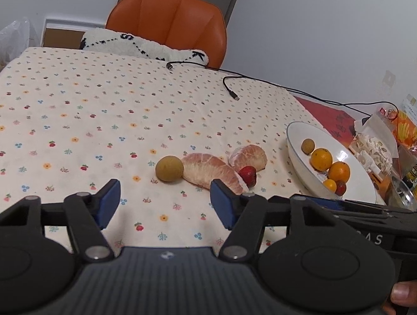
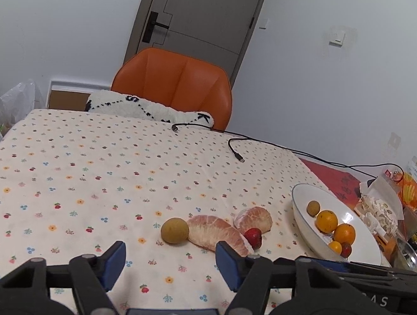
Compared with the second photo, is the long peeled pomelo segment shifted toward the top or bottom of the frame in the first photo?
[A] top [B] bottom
A
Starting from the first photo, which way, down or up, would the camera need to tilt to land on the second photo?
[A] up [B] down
A
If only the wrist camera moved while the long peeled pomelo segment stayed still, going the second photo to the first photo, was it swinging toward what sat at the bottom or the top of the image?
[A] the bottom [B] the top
A
